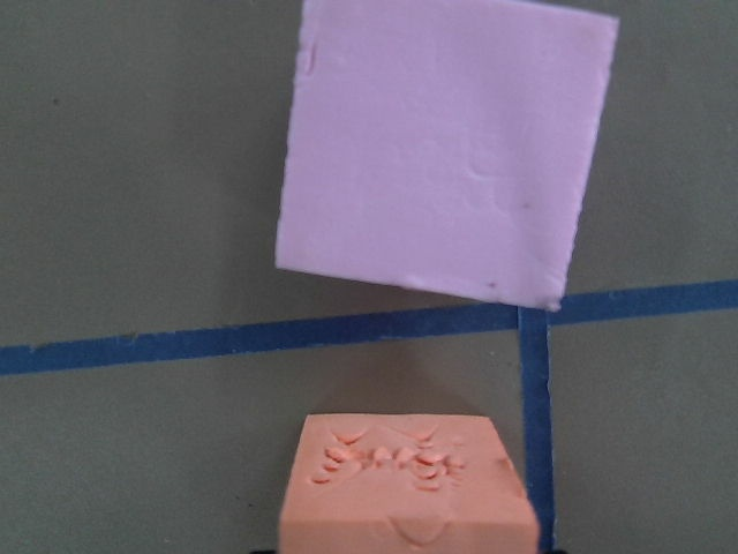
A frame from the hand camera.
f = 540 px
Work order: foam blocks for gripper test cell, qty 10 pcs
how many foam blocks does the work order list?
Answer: 10 pcs
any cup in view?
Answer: no
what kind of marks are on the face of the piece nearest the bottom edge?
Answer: small curved dents and gouges
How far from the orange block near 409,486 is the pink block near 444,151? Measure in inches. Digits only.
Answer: 3
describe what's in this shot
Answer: A lilac-pink square block and a salmon-orange block sit on a grey surface crossed by strips of blue tape.
